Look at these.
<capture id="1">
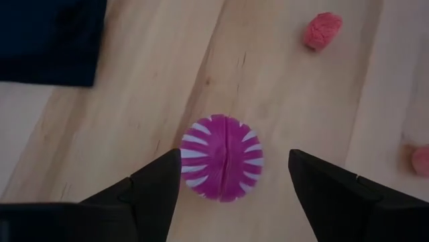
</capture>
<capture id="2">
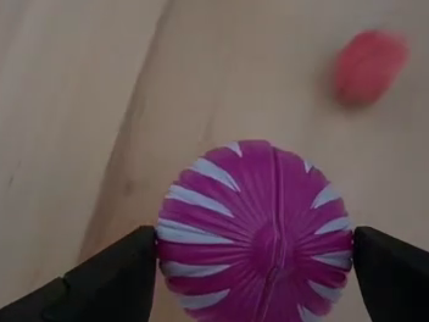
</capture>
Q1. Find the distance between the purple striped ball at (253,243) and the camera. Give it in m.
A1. 0.094

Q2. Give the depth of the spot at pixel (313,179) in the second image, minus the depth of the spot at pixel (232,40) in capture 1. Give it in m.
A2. -0.069

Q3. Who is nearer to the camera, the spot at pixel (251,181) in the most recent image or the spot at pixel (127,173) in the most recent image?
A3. spot at pixel (251,181) in the most recent image

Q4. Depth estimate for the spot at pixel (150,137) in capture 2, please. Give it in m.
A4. 0.146

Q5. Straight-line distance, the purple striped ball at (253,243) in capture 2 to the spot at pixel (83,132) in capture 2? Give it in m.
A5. 0.080

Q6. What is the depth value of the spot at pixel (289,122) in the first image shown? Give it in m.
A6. 0.173

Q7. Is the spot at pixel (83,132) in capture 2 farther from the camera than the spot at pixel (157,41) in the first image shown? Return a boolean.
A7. False

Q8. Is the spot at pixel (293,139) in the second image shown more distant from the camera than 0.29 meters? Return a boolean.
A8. False

